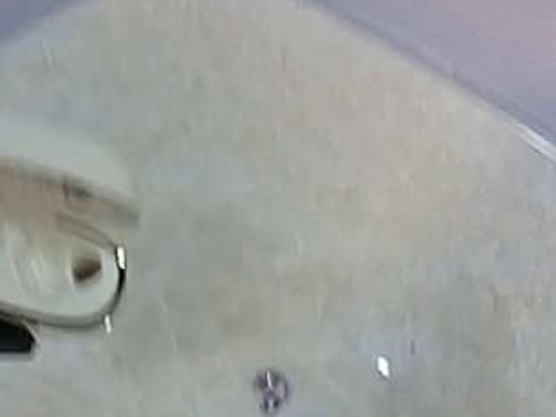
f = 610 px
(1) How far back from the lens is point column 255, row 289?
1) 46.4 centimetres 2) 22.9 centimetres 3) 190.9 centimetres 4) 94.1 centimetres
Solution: 1)
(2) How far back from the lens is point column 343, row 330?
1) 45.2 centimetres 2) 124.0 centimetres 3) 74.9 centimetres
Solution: 1)
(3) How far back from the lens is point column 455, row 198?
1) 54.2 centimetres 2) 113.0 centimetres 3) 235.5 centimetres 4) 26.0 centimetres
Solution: 1)
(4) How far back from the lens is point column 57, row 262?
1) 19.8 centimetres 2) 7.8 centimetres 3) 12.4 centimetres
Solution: 3)
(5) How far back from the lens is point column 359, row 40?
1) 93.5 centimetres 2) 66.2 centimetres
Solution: 2)
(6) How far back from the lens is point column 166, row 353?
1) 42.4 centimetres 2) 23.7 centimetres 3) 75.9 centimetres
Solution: 1)
